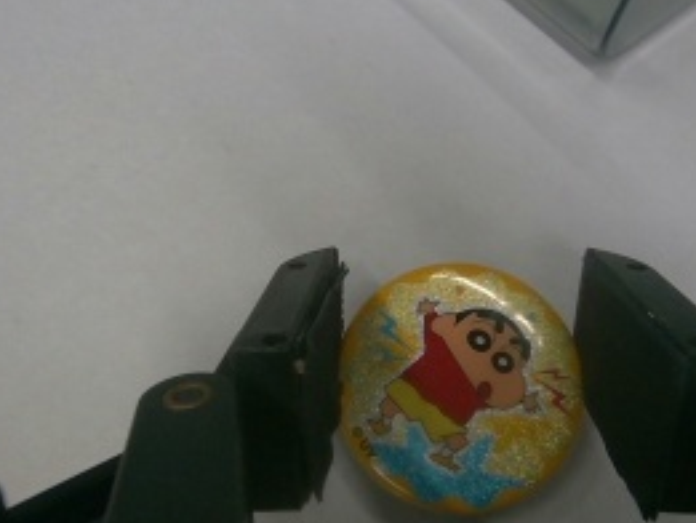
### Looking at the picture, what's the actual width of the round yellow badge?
3.5 cm

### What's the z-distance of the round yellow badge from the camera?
8.7 cm

